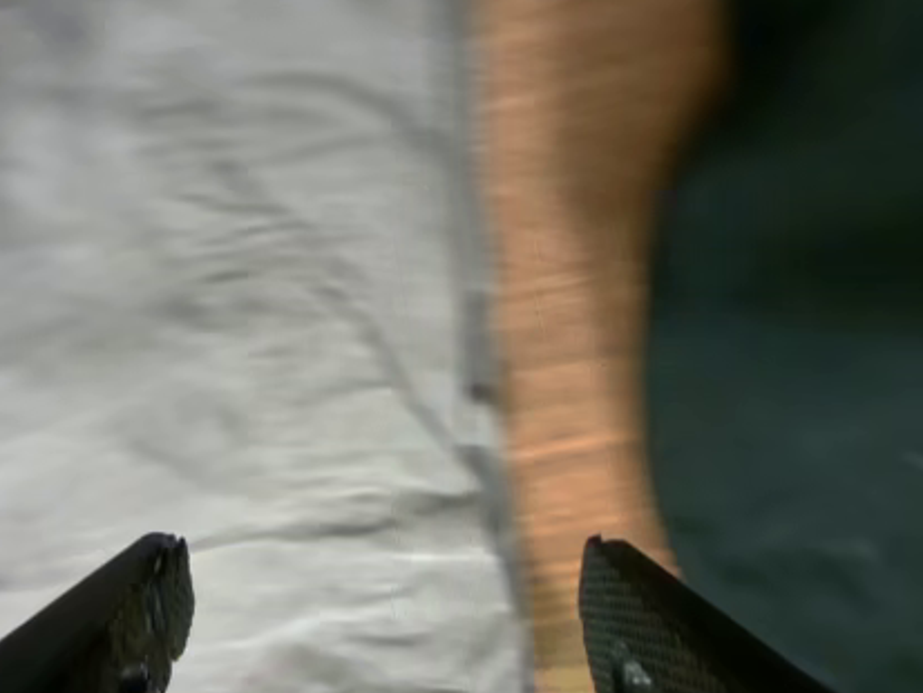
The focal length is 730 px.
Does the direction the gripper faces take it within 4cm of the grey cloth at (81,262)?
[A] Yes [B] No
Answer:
[B] No
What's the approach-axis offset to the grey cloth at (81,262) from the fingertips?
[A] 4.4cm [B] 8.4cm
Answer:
[B] 8.4cm
